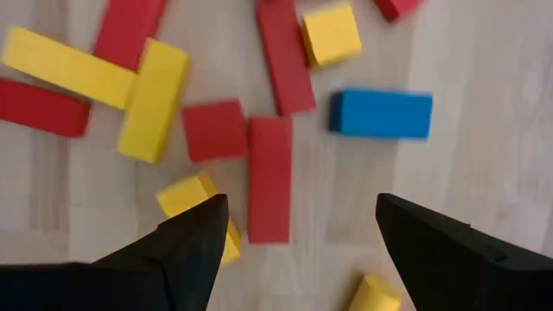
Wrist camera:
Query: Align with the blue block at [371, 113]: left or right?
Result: Right.
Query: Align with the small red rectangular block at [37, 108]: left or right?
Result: Left.
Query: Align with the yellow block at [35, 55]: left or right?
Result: Left.
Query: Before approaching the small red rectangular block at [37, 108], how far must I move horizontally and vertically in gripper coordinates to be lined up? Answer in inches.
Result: Left: 6.4 in; up: 0.9 in.
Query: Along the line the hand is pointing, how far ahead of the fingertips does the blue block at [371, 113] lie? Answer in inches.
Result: 3.2 in.
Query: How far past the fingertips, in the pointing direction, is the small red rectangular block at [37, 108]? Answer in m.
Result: 0.078 m.
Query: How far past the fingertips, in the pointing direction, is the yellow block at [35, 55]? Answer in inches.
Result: 3.3 in.
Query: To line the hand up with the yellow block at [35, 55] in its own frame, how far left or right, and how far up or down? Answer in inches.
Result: Left: 6.2 in; up: 2.1 in.
